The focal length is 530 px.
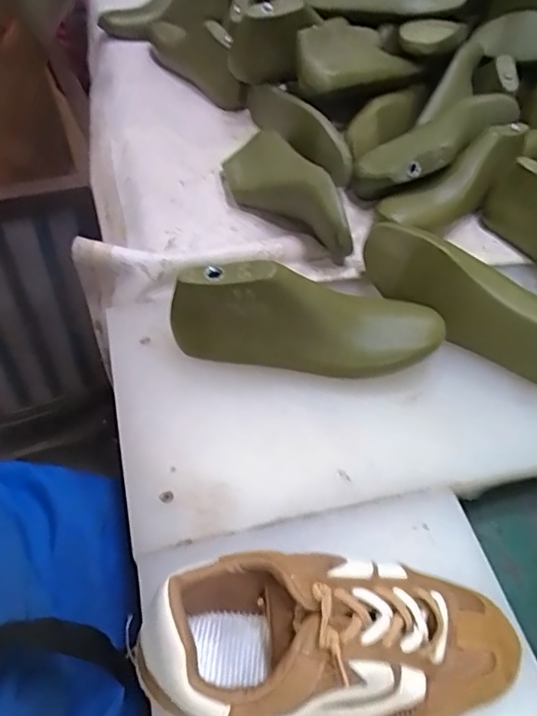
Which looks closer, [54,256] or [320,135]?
[320,135]

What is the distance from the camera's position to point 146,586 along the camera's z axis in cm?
36.1

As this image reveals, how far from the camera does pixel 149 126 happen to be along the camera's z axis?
2.370ft

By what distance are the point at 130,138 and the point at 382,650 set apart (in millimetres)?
654

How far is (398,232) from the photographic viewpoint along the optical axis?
0.491 metres

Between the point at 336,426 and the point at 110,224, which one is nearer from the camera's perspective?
the point at 336,426

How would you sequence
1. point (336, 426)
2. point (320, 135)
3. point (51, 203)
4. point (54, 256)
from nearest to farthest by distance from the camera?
point (336, 426)
point (320, 135)
point (51, 203)
point (54, 256)

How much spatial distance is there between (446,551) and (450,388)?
14.5 cm

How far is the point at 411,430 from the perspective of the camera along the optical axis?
1.447 ft

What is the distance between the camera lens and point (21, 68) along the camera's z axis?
93.4 centimetres

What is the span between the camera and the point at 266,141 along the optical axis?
2.081 feet

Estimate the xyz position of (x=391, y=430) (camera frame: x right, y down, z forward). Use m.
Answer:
(0.102, 0.060, 0.440)

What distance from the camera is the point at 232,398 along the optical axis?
44.9 centimetres

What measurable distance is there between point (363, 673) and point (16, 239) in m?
0.656

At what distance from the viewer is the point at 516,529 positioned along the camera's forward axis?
448 millimetres

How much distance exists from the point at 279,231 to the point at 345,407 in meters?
0.241

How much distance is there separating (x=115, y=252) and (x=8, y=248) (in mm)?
294

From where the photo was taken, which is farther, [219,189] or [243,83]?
[243,83]

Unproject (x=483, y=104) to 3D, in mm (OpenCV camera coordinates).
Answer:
(266, -314, 655)

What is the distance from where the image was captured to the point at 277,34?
2.088ft

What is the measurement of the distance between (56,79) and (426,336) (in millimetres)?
742

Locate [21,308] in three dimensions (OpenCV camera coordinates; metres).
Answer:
(-0.372, -0.074, 0.795)

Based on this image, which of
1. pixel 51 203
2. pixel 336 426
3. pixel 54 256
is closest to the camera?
pixel 336 426
